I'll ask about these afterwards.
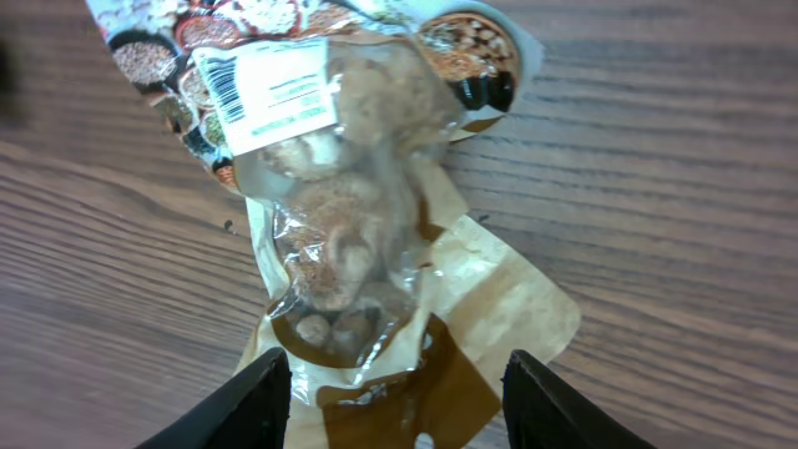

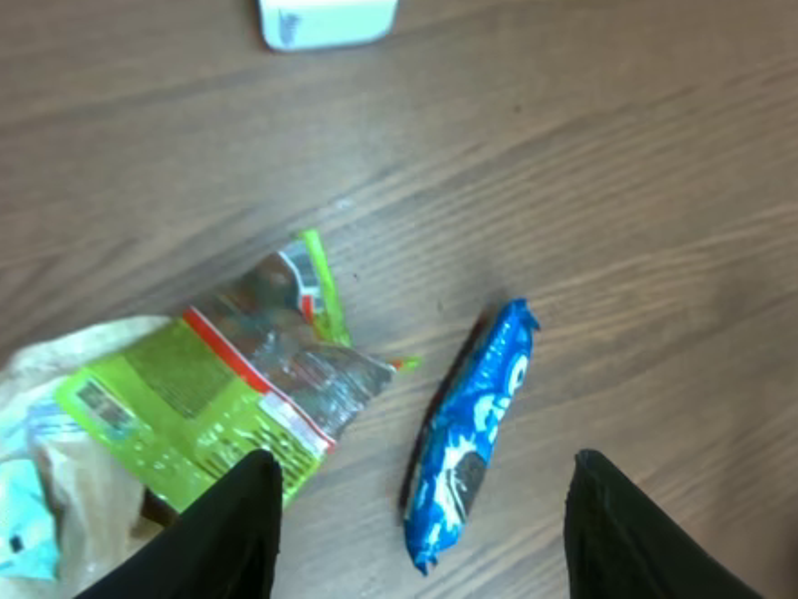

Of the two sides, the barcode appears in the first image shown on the left.
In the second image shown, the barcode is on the left.
